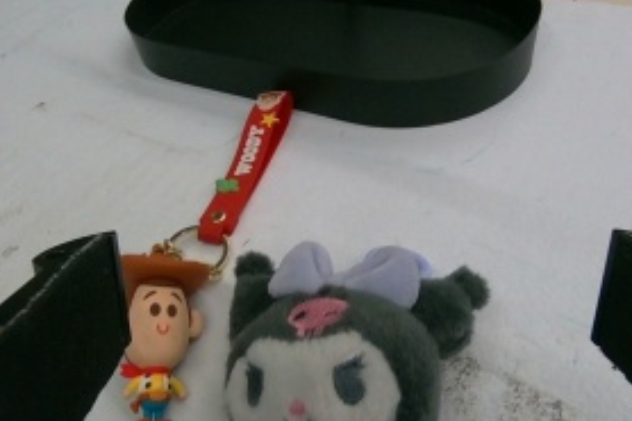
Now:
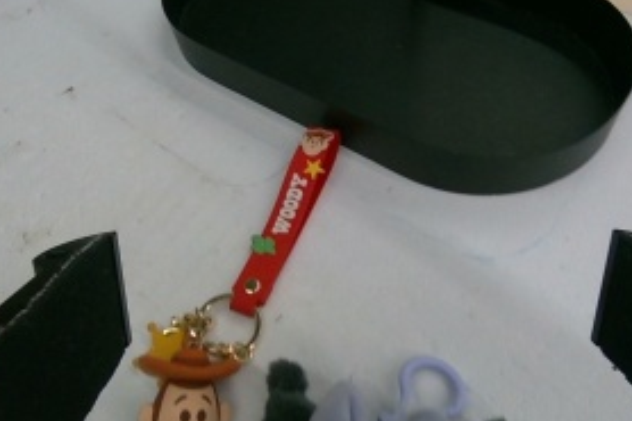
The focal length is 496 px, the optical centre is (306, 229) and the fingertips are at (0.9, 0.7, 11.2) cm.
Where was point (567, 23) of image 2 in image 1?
[480, 1]
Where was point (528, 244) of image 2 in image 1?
[473, 155]
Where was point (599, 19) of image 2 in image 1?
out of view
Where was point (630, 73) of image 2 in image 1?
[535, 13]
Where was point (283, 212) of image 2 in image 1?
[244, 158]
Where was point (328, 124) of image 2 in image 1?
[280, 88]
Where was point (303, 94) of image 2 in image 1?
[255, 63]
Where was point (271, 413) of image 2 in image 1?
[240, 290]
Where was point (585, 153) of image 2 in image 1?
[509, 80]
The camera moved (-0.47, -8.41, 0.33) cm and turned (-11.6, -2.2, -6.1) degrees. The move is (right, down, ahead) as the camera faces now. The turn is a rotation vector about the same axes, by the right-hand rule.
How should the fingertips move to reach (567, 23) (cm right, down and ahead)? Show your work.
Match in image 1: (480, 1)
Lens distortion: small
Corrected for the turn = (480, 1) rotated by (11.6, 2.2, 6.1) degrees = (557, -115)
Shift in y = -115 - 23 = -138 px
Pixels from centre = -115 - 229 = -344 px
Depth = (focal length * move down - pixels from centre * move ahead) / shift = (496 * (-8.41) - (-344) * 0.33) / (-138) = (-4171.36 - (-113.52)) / (-138) = -4057.84 / (-138) = 29.4 cm
Right of the camera ~ 15.6 cm
Down from the camera ~ -12.3 cm
Offset = (right, down, depth) - fingertips = (15.6, -12.3, 29.4) - (0.9, 0.7, 11.2) = (14.7, -13.0, 18.2) cm
Between the fingers? no
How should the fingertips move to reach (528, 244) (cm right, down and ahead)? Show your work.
Match in image 1: (473, 155)
Lens distortion: small
Corrected for the turn = (473, 155) rotated by (11.6, 2.2, 6.1) degrees = (516, 67)
Shift in y = 67 - 244 = -177 px
Pixels from centre = 67 - 229 = -162 px
Depth = (focal length * move down - pixels from centre * move ahead) / shift = (496 * (-8.41) - (-162) * 0.33) / (-177) = (-4171.36 - (-53.46)) / (-177) = -4117.9 / (-177) = 23.3 cm
Right of the camera = (x - centre x) * depth / focal length = (528 - 306) * 23.3 / 496 = 10.4 cm
Down from the camera = (y - centre y) * depth / focal length = (244 - 229) * 23.3 / 496 = 0.7 cm
Offset = (right, down, depth) - fingertips = (10.4, 0.7, 23.3) - (0.9, 0.7, 11.2) = (9.5, 0.0, 12.1) cm
Between the fingers? no
